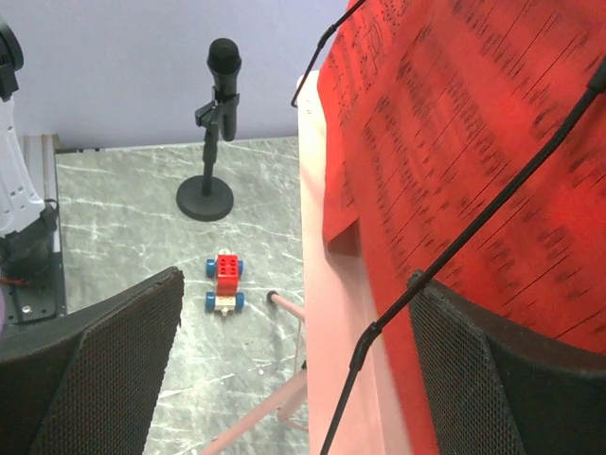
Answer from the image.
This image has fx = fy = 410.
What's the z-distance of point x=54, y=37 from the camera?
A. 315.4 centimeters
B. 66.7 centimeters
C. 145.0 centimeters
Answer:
B
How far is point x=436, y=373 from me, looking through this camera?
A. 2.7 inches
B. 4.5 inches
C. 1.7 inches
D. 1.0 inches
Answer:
B
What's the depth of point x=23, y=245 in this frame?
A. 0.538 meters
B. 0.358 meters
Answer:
A
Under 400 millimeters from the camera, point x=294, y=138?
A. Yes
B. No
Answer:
B
